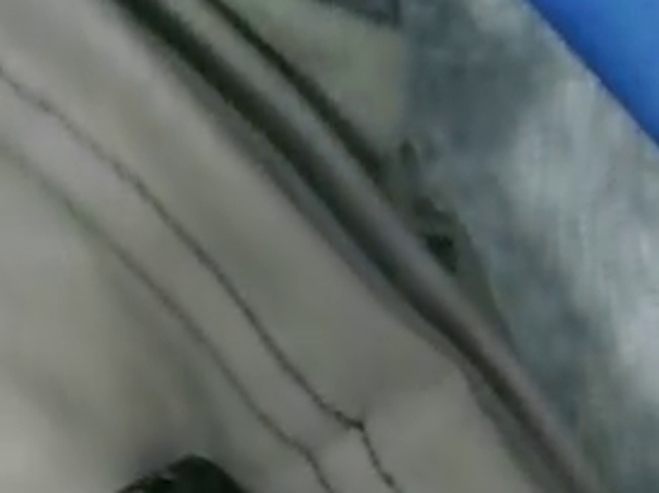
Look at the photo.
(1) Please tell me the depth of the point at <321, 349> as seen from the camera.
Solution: 11.0 centimetres.
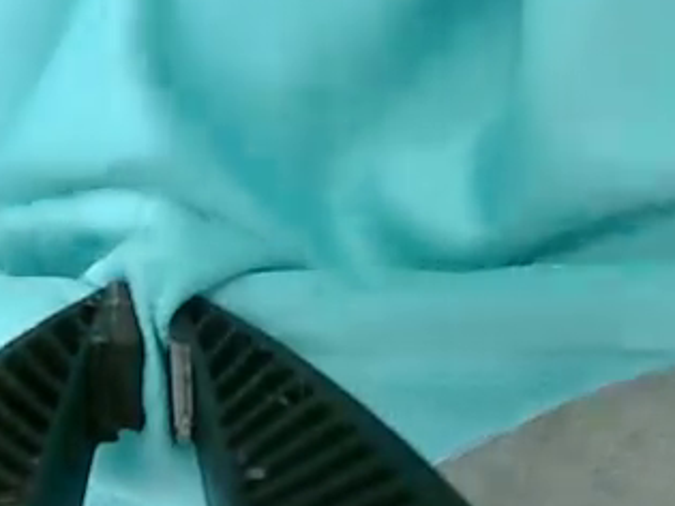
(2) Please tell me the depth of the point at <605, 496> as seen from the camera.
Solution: 21.8 centimetres.
